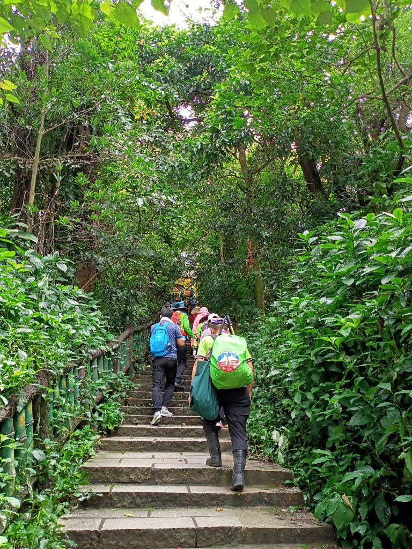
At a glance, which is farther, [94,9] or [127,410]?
[127,410]

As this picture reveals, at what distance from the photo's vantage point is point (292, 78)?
22.0 ft

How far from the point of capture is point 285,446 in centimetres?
459

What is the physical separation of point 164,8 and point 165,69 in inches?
342

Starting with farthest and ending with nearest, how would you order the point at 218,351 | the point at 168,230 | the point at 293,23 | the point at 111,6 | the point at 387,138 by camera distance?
the point at 168,230 > the point at 387,138 > the point at 293,23 > the point at 218,351 > the point at 111,6

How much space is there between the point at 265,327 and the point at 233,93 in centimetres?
432

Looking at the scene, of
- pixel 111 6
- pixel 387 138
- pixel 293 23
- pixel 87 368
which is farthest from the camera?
pixel 387 138

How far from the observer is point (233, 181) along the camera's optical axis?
12.1 meters

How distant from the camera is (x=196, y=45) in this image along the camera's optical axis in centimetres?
1180

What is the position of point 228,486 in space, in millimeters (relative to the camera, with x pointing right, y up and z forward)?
(218, -2027, 4234)

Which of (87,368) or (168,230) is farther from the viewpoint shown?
(168,230)

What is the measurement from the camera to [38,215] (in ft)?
19.7

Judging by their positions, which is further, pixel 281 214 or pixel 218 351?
pixel 281 214

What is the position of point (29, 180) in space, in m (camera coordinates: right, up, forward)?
(-2.52, 1.33, 6.30)

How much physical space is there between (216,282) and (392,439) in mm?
9956

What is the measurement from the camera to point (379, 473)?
10.3 feet

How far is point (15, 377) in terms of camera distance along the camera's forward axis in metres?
2.70

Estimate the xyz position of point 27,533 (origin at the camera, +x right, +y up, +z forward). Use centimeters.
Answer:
(-104, -150, 257)

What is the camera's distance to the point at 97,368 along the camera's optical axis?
5562 millimetres

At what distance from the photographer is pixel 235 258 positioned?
40.3 ft

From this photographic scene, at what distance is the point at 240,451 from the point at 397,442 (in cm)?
147

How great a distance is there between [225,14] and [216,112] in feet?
17.0

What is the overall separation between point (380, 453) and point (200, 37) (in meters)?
11.5
